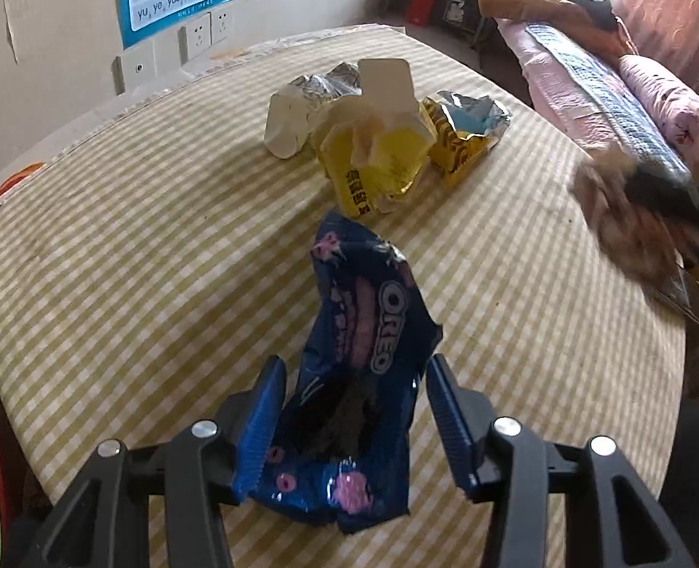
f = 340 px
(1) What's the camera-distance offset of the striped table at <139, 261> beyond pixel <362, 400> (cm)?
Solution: 4.5
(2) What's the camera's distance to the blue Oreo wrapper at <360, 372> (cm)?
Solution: 10.4
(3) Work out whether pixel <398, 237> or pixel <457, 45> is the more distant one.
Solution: pixel <457, 45>
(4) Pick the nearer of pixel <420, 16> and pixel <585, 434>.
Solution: pixel <585, 434>
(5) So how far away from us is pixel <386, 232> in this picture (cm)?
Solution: 18.6
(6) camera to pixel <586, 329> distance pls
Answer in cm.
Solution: 18.2
